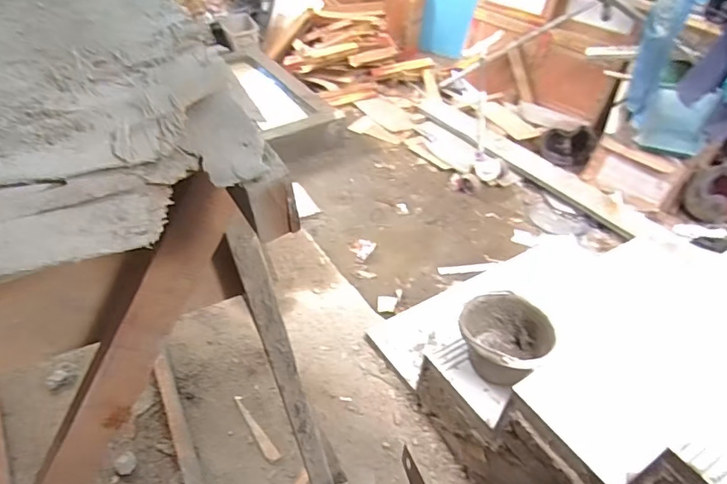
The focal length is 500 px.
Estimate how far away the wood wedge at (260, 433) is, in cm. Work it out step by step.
Edge pixels: (233, 399), (277, 462)
Physical size ≈ 23.8 cm
Size in the image = √((277 - 233)² + (462 - 399)²) = 77 px
Distance = focal length × physical size / size in the image = 500 × 23.8 / 77 = 154.5 cm
